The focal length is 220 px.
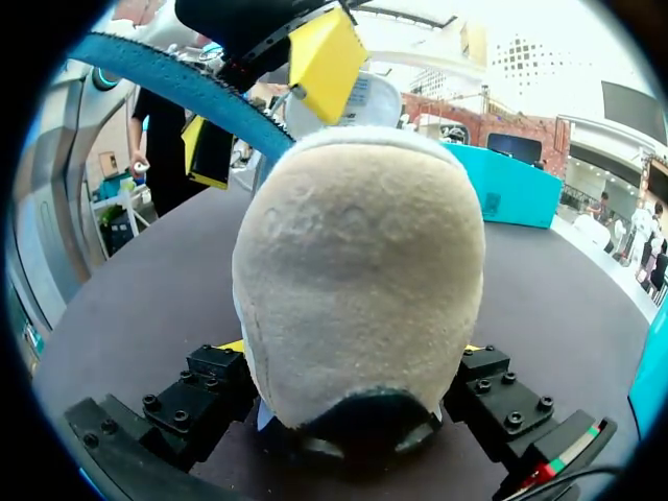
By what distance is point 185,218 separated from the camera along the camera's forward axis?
0.329 metres

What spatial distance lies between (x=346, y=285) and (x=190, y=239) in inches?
12.20

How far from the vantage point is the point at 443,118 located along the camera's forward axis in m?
4.998

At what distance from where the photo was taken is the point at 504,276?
214mm

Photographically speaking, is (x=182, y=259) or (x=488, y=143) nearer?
(x=182, y=259)

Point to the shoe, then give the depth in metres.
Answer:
(356, 260), 0.049 metres

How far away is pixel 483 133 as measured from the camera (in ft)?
14.774

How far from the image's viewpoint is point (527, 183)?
0.335 m

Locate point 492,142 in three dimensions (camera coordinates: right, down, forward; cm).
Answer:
(399.2, -319.2, 458.5)

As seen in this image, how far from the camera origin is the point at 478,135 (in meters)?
4.638

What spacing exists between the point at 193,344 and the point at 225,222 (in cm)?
23.8

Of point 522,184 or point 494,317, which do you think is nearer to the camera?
point 494,317

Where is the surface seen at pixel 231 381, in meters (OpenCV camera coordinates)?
(-0.045, 0.047, 0.065)

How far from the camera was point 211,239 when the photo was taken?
25.9 cm

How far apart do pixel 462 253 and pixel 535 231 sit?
521mm

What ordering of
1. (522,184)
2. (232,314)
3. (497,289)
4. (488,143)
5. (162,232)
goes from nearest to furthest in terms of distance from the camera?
(232,314) → (497,289) → (162,232) → (522,184) → (488,143)

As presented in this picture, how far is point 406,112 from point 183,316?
721.4 centimetres

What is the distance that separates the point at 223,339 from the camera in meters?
0.129
